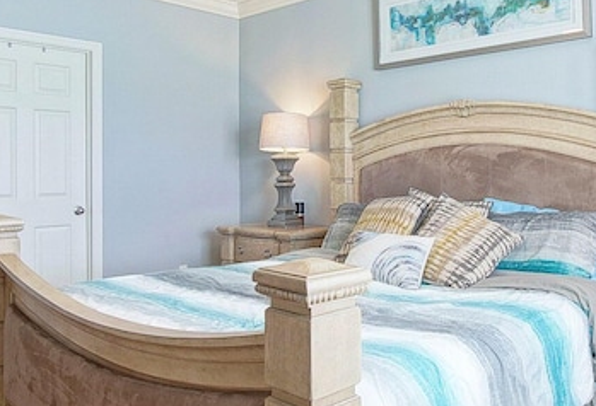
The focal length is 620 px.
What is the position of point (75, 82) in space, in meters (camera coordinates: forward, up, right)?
(4.33, 0.82, -1.50)

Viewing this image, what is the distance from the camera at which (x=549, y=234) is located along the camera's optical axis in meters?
2.71

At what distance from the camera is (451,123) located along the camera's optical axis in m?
3.50

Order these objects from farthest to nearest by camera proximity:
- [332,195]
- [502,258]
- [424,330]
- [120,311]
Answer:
[332,195], [502,258], [120,311], [424,330]

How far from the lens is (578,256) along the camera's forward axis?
260 centimetres

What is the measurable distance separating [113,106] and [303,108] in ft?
4.38

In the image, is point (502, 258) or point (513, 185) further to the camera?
point (513, 185)

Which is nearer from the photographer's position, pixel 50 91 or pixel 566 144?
pixel 566 144

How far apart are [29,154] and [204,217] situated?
135 cm

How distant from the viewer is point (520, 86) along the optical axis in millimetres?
3257

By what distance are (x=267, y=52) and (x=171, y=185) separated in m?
1.26

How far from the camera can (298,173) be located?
4687 millimetres

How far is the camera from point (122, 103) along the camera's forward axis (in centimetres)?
451

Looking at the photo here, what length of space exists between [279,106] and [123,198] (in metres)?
1.32

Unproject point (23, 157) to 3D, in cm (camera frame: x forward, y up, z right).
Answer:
(412, 30, -174)

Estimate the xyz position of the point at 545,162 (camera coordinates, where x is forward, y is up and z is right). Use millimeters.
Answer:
(3075, 205, 1264)

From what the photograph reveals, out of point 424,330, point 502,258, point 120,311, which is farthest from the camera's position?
point 502,258

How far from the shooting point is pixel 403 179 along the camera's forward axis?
3722mm

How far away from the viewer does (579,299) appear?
223 cm

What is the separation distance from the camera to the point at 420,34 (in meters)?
3.71

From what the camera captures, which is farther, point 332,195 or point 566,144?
point 332,195

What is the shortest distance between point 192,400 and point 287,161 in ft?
9.77

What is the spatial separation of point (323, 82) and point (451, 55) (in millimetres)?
1118
